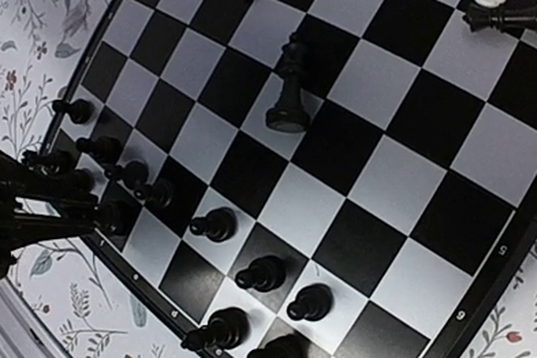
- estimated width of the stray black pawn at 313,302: 1.8 centimetres
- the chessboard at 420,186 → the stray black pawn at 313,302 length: 6.7 centimetres
